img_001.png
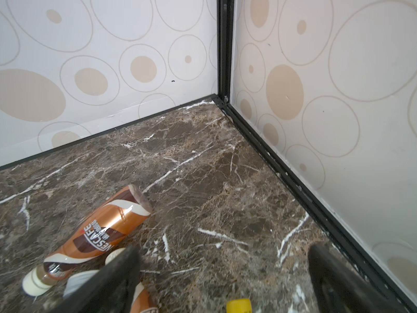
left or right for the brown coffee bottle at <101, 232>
left
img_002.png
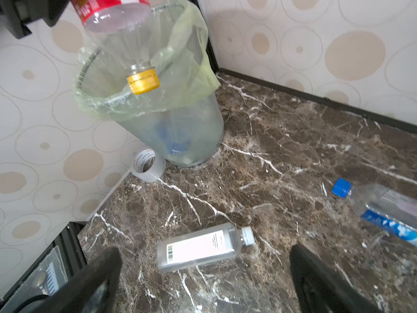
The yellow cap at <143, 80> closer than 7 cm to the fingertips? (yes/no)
no
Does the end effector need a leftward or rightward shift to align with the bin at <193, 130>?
left
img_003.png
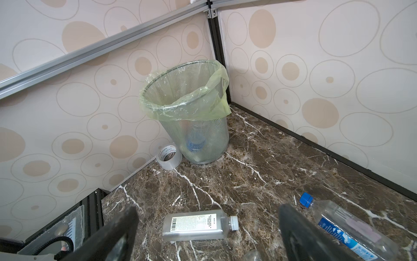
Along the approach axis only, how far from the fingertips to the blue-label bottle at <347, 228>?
12.2 cm
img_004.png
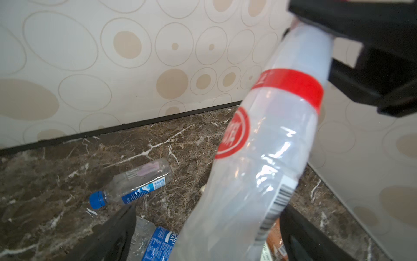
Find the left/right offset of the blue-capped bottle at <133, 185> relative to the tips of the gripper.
15.1 cm left
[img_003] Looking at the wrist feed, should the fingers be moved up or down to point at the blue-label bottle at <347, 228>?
down
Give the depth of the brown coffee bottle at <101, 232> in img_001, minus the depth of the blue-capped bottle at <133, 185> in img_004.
-6.8 cm
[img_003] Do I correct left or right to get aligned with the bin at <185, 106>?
left
